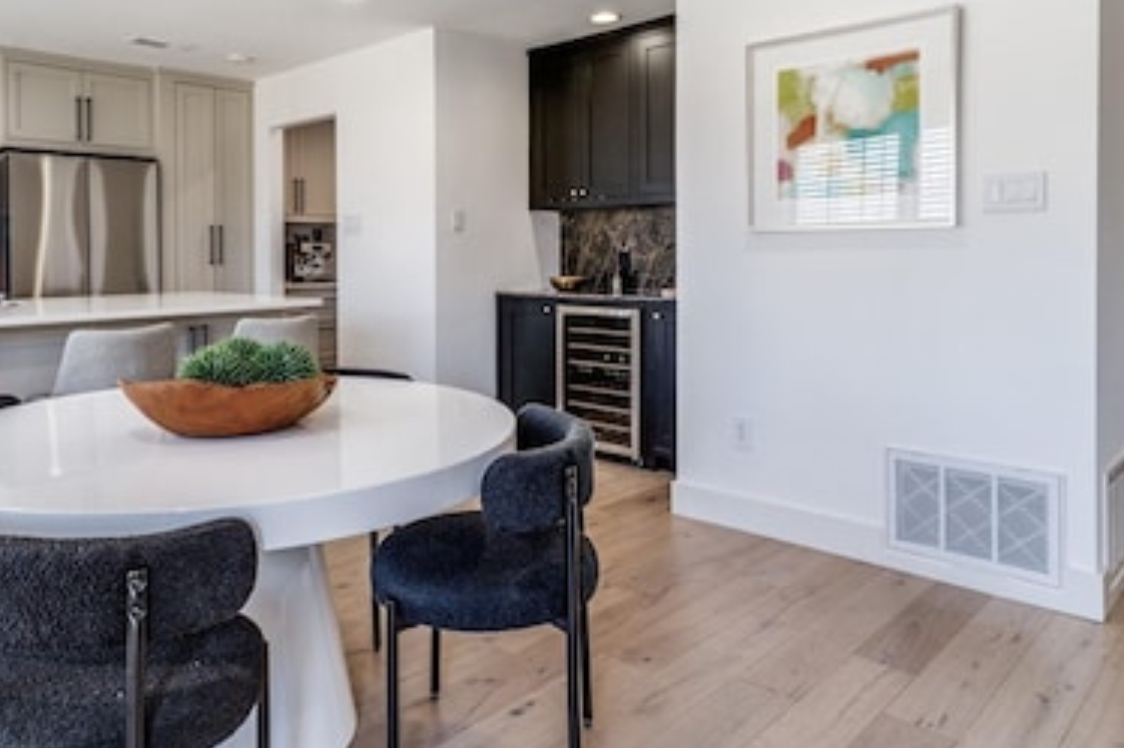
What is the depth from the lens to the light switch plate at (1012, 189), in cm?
264.6
